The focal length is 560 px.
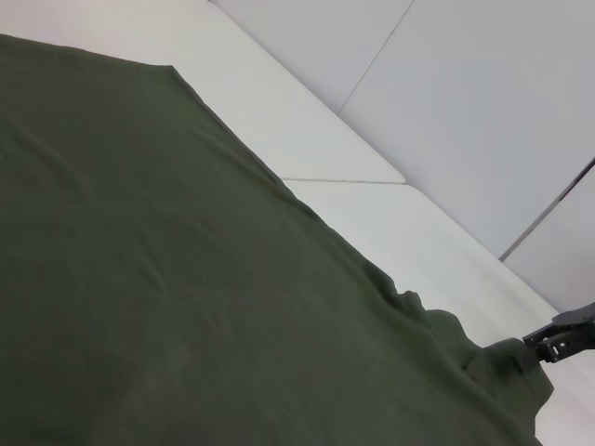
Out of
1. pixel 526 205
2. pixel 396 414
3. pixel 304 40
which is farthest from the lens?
pixel 304 40

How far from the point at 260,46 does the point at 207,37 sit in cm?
18.3

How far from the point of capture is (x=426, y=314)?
545 mm

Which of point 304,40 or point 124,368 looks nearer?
point 124,368

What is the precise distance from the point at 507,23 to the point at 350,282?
53.2cm

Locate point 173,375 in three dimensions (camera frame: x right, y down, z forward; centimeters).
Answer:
(-6.7, 8.5, 32.2)

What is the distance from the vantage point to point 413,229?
773mm

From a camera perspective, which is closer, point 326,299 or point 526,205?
point 326,299

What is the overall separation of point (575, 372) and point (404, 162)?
0.423 metres

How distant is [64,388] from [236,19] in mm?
993

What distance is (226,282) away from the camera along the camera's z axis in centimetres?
42.3

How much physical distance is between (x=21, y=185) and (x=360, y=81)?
0.718 m

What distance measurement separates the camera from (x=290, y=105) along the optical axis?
905mm

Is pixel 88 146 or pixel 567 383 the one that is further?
pixel 567 383

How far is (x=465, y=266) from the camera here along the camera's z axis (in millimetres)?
774

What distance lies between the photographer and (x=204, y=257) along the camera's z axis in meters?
0.434

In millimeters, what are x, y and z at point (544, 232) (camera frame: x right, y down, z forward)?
(375, 9, 845)

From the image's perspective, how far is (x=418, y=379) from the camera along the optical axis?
45.4cm

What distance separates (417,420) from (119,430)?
229 mm

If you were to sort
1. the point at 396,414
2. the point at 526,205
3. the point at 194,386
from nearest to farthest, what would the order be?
the point at 194,386, the point at 396,414, the point at 526,205

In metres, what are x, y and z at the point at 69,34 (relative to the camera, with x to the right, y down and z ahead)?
(-0.243, -0.211, 0.628)

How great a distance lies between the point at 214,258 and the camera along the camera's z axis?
0.440m

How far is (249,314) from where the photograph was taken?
15.99 inches
